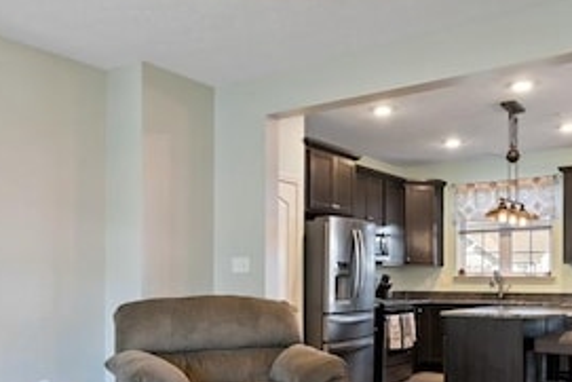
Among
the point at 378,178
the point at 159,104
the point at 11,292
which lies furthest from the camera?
the point at 378,178

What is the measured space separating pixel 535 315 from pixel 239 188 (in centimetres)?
246

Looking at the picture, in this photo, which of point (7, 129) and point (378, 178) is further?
point (378, 178)

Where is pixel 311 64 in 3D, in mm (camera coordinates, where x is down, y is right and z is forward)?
(-838, 163, 4618)

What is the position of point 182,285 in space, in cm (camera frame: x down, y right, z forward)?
(70, -76, 465)

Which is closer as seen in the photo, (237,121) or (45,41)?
(45,41)

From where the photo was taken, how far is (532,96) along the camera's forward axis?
5436 millimetres

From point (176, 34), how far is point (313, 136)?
2.88 metres

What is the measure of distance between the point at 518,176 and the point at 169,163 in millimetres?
4662

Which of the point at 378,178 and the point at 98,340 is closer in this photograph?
the point at 98,340

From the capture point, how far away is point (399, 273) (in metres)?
8.38

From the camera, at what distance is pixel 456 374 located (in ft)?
16.0

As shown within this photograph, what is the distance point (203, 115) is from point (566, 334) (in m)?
3.26

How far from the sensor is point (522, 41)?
150 inches

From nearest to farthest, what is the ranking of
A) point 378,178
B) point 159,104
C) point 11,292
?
point 11,292 < point 159,104 < point 378,178

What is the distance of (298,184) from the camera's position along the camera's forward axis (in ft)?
18.8

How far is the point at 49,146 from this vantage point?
4.28m

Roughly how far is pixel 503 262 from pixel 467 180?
1.10 m

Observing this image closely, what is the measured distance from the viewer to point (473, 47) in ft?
13.0

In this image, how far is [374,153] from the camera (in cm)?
771

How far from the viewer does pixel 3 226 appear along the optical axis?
3918 mm

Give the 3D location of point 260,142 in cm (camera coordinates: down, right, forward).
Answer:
(-34, -19, 487)

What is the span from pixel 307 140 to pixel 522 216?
6.76 ft
